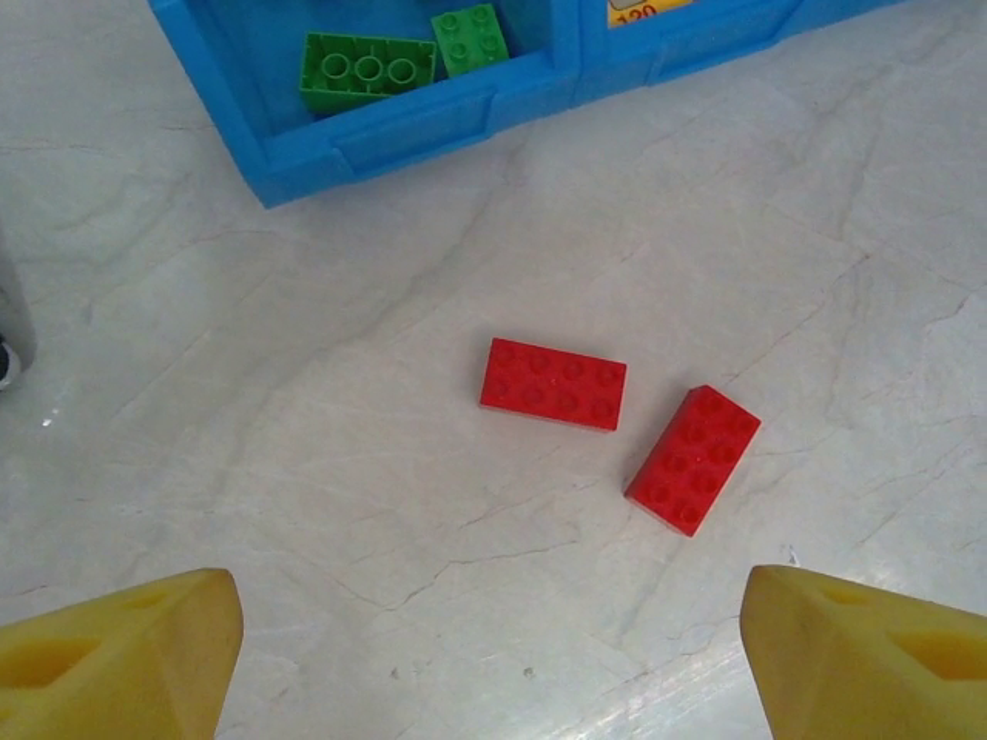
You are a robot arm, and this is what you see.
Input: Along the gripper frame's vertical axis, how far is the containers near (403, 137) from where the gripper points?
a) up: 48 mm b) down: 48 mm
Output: a
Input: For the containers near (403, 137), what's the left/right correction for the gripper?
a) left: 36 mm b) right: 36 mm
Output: a
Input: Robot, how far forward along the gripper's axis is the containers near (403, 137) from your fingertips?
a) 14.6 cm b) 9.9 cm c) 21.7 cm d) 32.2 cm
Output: c
